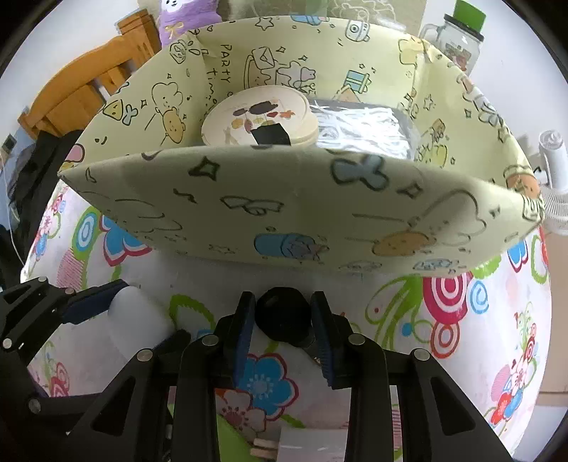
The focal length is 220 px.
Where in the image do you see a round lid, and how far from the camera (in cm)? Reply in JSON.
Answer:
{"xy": [261, 119], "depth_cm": 12.1}

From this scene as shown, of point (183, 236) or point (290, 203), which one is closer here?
point (290, 203)

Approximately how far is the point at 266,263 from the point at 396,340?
9.5cm

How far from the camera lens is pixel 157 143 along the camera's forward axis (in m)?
0.10

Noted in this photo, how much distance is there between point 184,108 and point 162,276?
11.9cm

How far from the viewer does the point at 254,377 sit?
0.367ft

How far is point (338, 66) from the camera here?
123mm

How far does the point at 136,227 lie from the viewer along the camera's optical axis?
0.281 ft

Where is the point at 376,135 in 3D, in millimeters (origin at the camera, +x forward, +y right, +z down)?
(133, 68, -78)

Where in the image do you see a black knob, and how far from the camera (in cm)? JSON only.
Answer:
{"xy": [283, 315], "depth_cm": 11.6}

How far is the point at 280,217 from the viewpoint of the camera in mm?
61

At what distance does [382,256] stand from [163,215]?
84 millimetres

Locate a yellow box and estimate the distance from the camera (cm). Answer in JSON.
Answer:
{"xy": [284, 213], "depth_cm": 5.8}

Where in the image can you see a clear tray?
(362,130)

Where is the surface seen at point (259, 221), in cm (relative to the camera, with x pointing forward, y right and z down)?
(6.5, -0.7, -0.7)

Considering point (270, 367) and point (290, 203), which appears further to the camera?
point (270, 367)

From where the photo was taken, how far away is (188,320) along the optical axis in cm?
12.4

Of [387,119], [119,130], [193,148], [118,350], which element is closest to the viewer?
[193,148]

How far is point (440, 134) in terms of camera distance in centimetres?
10.2

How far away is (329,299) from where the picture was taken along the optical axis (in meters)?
0.13

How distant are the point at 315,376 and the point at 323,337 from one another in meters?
0.05
